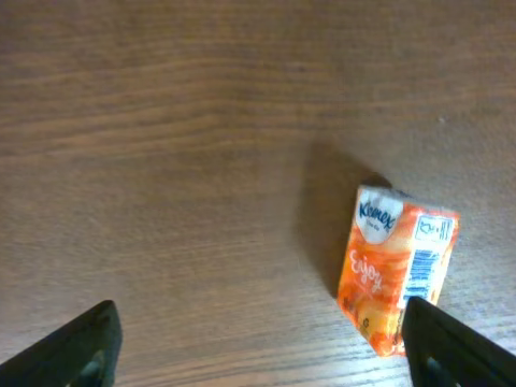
What's the range from the camera to the orange barcoded pack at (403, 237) in centimeters?
Answer:
15.6 cm
Depth reading at the barcode at (419, 277) in centimeters?
Answer:
16.0 cm
Compute the lateral displacement of the orange barcoded pack from the center of the fingertips. [centimeters]
Answer:
Right by 6.3 cm
